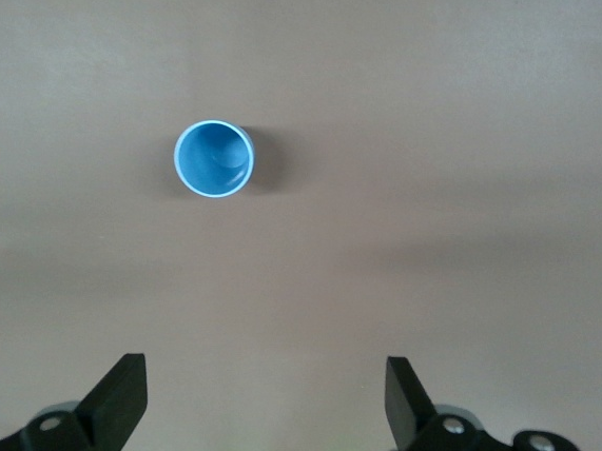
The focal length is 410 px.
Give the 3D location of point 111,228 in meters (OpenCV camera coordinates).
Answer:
(-0.250, 0.003, 0.534)

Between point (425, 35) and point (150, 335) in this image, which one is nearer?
point (425, 35)

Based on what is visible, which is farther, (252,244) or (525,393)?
(525,393)

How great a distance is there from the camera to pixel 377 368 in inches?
23.56

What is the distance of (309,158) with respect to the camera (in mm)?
511

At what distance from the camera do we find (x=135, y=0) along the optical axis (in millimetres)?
457

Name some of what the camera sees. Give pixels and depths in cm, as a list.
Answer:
- cup (213,158): 50.4 cm

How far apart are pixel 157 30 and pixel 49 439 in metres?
0.474

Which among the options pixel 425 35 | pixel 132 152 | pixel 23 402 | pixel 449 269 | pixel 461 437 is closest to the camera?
pixel 461 437

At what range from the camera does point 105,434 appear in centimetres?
11.9

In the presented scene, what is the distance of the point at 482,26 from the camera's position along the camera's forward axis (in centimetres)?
46.9

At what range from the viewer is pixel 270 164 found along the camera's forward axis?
0.513m

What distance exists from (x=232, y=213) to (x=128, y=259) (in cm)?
15.8

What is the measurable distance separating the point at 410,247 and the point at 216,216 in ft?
0.850

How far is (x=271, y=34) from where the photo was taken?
1.539ft

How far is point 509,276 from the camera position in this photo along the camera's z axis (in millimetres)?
559

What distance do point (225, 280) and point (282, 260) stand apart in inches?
3.27

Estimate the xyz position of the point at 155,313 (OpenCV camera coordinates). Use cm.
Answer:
(-20.4, 12.3, 57.0)
